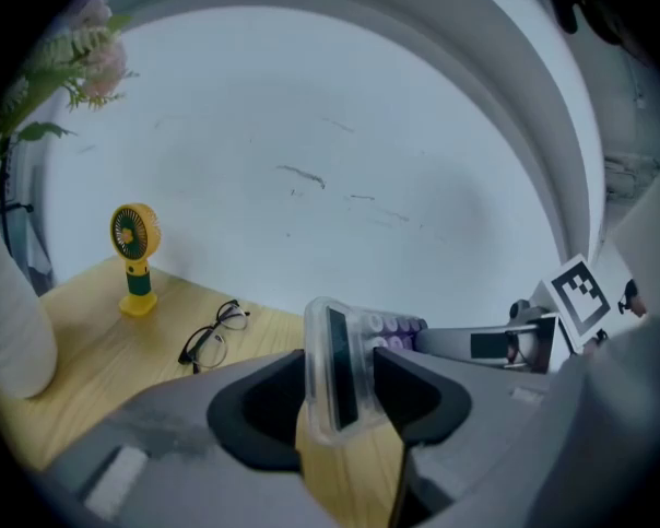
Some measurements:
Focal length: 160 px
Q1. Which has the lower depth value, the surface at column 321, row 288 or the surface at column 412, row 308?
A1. the surface at column 321, row 288

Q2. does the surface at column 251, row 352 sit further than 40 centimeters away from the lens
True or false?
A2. false

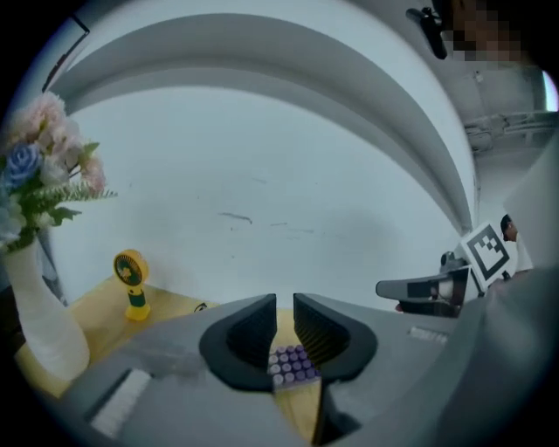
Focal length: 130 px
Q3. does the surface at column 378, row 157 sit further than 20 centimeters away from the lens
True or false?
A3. true

